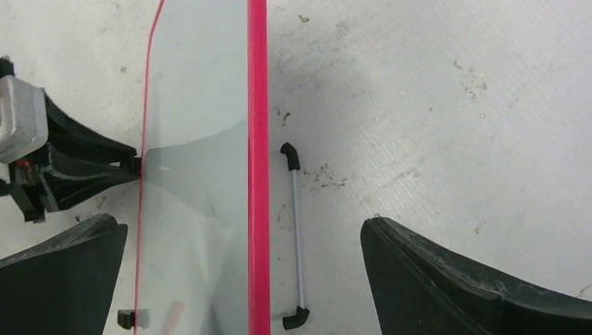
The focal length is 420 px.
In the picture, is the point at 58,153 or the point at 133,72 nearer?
the point at 58,153

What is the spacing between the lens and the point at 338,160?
1.221 ft

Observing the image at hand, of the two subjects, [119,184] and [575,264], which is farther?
[119,184]

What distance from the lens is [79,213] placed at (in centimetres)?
41.9

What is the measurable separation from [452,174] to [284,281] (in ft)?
0.54

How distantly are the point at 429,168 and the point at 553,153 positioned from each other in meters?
0.09

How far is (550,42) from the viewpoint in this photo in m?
0.35

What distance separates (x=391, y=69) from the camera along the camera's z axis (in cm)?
37.6

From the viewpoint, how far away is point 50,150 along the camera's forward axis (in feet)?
0.93

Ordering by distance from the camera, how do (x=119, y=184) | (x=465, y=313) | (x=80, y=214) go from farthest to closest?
(x=80, y=214)
(x=119, y=184)
(x=465, y=313)

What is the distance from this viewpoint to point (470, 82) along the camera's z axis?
36.1cm

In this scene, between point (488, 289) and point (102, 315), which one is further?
point (102, 315)

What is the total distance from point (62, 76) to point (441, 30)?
0.39 m

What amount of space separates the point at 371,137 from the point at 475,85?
91 mm

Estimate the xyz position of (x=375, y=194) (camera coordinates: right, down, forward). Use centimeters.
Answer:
(6.5, 2.3, 36.1)

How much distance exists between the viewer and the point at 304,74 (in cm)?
39.1

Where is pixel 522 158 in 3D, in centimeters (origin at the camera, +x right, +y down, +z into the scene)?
(17.3, -0.7, 34.4)

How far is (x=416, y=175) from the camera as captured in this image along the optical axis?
1.173 ft

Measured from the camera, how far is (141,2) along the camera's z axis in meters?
0.44

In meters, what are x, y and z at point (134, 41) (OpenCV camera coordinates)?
(-0.173, -0.136, 0.437)

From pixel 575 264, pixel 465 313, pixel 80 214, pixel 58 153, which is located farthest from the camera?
pixel 80 214

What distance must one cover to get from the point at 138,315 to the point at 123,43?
0.28 meters

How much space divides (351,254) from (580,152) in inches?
7.35
